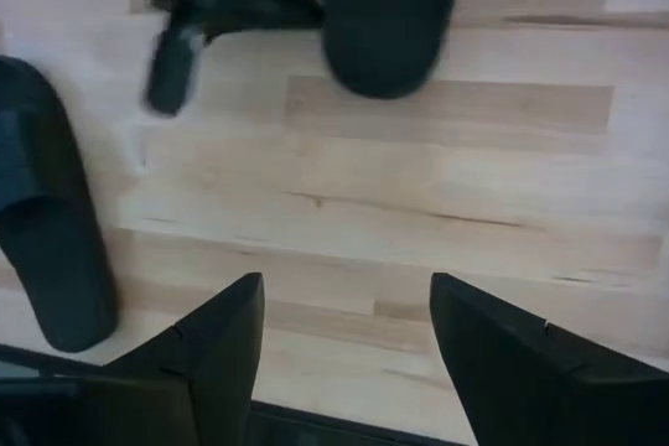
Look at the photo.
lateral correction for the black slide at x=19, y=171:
240mm left
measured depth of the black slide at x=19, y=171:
306mm
